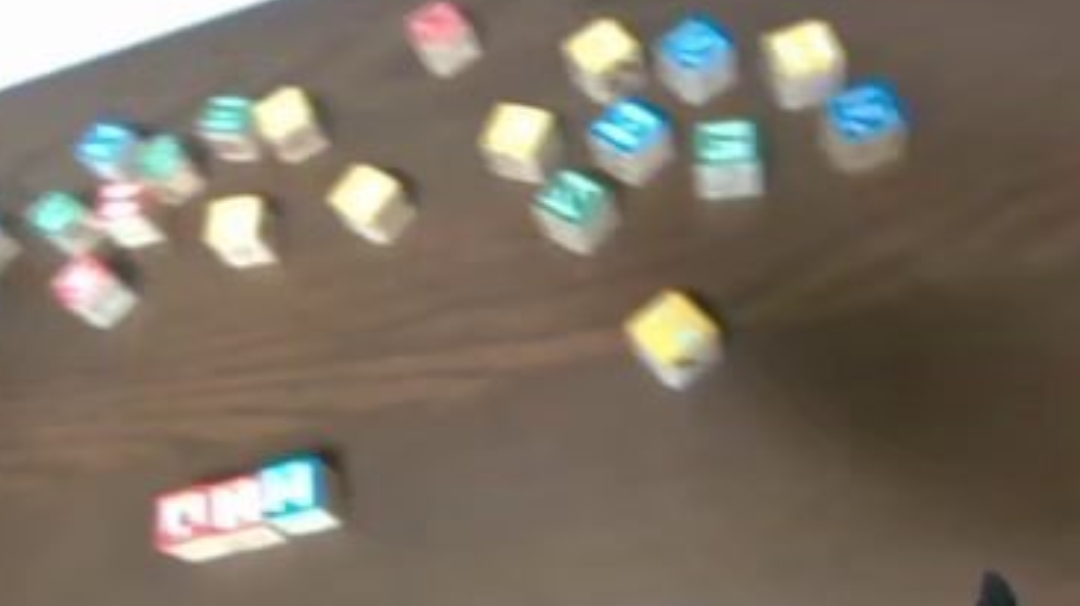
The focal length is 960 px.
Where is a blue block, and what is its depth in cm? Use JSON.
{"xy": [863, 110], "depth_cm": 48.5}
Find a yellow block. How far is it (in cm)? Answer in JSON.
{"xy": [666, 328], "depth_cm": 46.8}
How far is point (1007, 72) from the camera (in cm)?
50.7
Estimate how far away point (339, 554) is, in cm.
50.3
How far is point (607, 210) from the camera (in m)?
0.522
